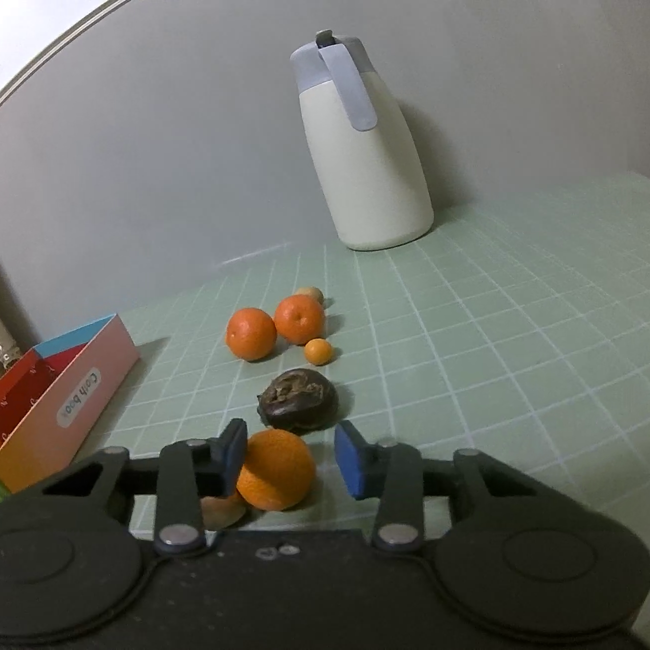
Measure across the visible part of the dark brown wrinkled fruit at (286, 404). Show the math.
Real span ≈ 4.8 cm
Opposite edges: (257, 412), (336, 391)
Span in pixels = √((336 − 257)² + (412 − 391)²) = 82 px
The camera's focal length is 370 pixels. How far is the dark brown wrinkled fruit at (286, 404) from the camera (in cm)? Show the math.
Depth = focal length × real span / span in pixels = 370 × 4.8 / 82 = 21.7 cm
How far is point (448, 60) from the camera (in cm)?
40.1
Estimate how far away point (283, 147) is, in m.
0.509
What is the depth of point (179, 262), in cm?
62.2
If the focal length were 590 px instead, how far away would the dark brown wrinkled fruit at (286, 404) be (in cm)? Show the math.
Depth = focal length × real span / span in pixels = 590 × 4.8 / 82 = 34.5 cm
